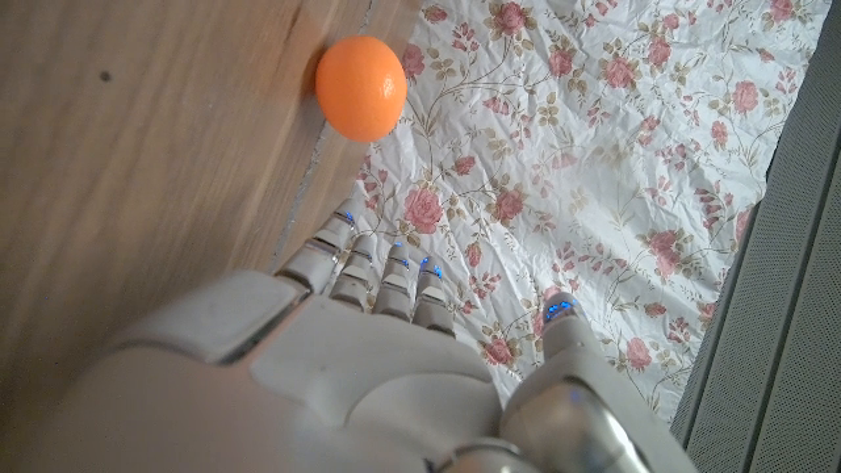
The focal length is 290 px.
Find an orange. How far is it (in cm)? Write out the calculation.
Position in the image: (360, 79)
Edge pixels: (322, 108), (401, 68)
Apparent span = √((401 − 322)² + (108 − 68)²) = 89 px
Actual span ≈ 7.0 cm
Depth = focal length × actual span / apparent span = 290 × 7.0 / 89 = 22.8 cm
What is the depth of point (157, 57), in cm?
10.9
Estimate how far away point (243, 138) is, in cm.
17.6
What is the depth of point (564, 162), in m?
0.598
